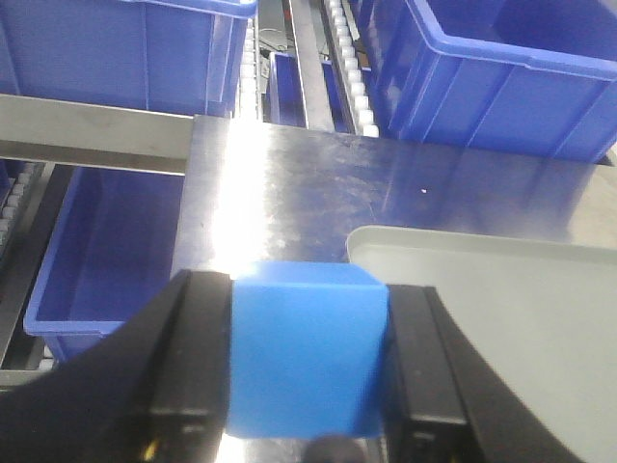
> the surface at x=574, y=345 vs the sky-blue block, which is further away
surface at x=574, y=345
> Depth of the surface at x=591, y=247 from the viewer? Use centimeters. Digits only.
47.0
